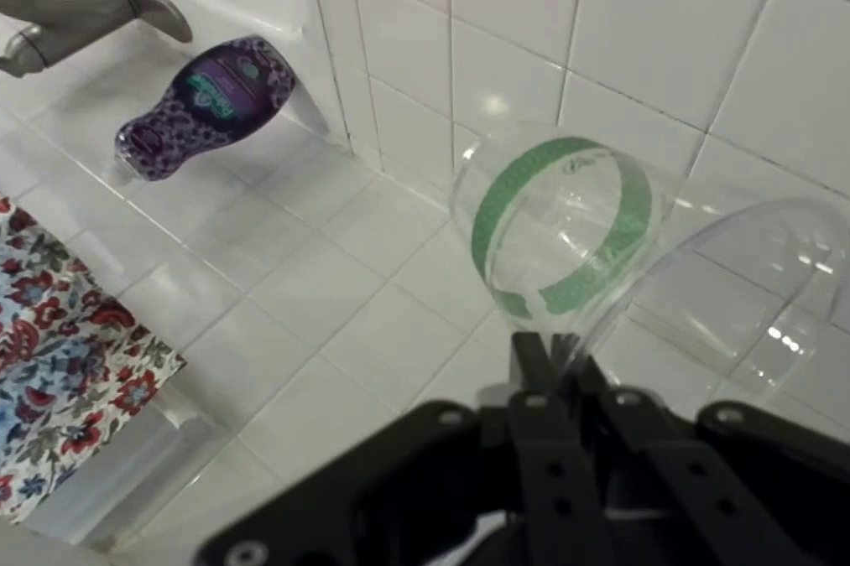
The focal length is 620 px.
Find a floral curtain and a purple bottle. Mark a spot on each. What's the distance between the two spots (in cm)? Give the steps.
Floral curtain: pixel (8, 352), depth ≈ 56.9 cm
Purple bottle: pixel (211, 105), depth ≈ 69.4 cm
Gap across the image ≈ 30.3 cm
Depth gap = 69.4 - 56.9 = 12.5 cm
Straight-line distance = sqrt(gap across the image^2 + depth gap^2) = sqrt(30.3^2 + 12.5^2) = 32.8 cm
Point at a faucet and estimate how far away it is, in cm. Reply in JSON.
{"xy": [65, 40], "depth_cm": 85.7}
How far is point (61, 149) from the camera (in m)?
0.834
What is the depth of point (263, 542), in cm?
8.8
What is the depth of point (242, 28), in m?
0.754
